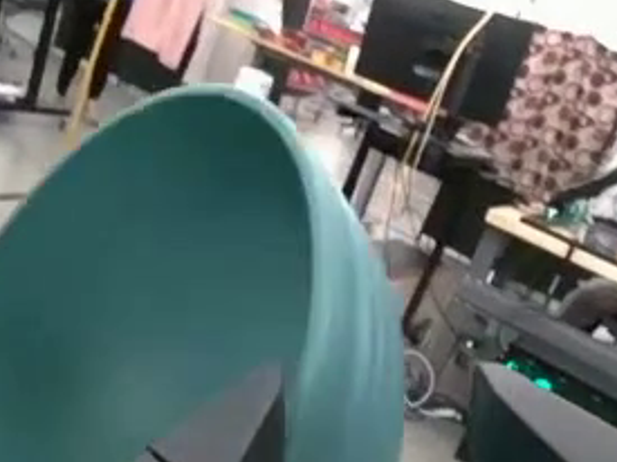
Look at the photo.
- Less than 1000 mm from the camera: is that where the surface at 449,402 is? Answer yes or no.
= no
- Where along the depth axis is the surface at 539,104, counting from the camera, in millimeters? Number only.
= 3895
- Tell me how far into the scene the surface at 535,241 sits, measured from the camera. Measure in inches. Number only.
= 95.5
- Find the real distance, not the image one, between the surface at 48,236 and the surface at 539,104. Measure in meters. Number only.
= 3.947
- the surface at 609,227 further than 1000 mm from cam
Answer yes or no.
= yes
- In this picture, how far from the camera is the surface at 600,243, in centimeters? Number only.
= 242.0
